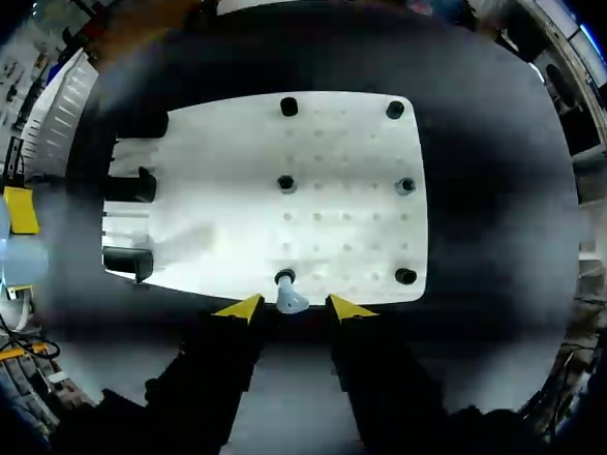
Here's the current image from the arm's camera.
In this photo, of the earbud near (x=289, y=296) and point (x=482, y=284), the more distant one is point (x=482, y=284).
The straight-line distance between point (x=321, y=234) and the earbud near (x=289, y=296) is 51 millimetres.
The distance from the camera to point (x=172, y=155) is 154 millimetres.
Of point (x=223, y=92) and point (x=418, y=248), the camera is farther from point (x=223, y=92).
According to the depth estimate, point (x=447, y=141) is 146 millimetres from the camera.
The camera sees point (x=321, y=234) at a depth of 144 millimetres.
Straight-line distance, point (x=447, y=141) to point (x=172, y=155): 234 millimetres.
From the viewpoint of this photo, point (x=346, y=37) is 156 millimetres away.
